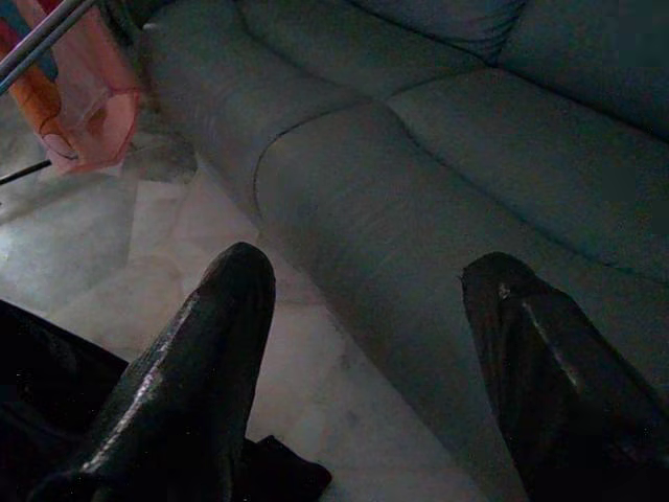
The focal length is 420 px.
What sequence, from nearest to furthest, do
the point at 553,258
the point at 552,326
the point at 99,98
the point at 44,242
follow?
the point at 552,326
the point at 553,258
the point at 99,98
the point at 44,242

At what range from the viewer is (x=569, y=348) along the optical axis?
0.064 meters

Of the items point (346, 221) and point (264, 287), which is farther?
point (346, 221)

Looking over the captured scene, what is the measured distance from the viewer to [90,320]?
857mm

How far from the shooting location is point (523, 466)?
0.072 metres

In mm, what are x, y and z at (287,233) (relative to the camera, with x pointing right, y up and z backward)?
(-60, 17, -569)

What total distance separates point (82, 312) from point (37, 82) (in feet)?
1.485

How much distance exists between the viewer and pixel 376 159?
0.521m

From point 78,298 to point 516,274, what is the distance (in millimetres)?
1009

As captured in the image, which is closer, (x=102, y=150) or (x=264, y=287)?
(x=264, y=287)

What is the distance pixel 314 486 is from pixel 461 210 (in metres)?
0.472

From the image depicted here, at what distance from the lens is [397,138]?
557mm

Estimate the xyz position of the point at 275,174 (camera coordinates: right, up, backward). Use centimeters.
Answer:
(-7.6, 9.6, -55.9)

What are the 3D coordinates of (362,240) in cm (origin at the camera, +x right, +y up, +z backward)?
(3.4, 0.7, -46.9)

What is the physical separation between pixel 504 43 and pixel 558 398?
840mm

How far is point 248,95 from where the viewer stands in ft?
2.079

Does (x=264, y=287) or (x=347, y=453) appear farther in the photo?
(x=347, y=453)

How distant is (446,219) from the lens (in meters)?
0.457

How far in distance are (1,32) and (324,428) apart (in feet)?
2.598

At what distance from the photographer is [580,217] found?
0.462m

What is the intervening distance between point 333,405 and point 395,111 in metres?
0.495

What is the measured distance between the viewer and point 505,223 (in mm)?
456

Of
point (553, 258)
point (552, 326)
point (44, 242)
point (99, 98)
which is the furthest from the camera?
point (44, 242)
